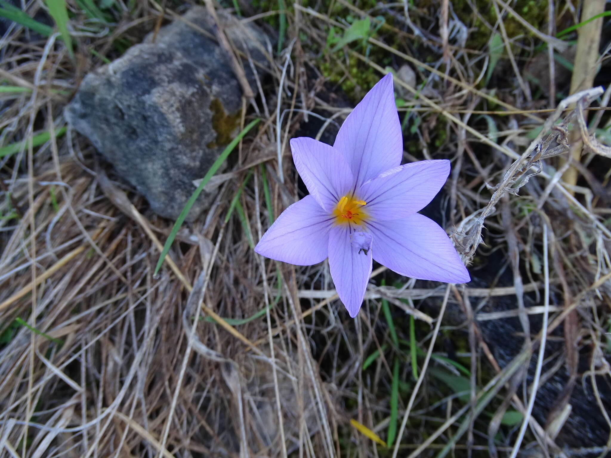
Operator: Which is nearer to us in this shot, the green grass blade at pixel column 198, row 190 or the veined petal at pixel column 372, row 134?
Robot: the veined petal
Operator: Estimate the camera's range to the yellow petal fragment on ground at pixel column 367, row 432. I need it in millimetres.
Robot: roughly 184 millimetres
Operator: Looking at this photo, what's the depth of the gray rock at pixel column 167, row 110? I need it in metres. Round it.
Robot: roughly 0.17 metres
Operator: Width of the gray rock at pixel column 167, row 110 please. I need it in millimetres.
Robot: roughly 64 millimetres
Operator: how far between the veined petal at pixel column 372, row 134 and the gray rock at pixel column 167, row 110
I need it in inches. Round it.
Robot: roughly 3 inches
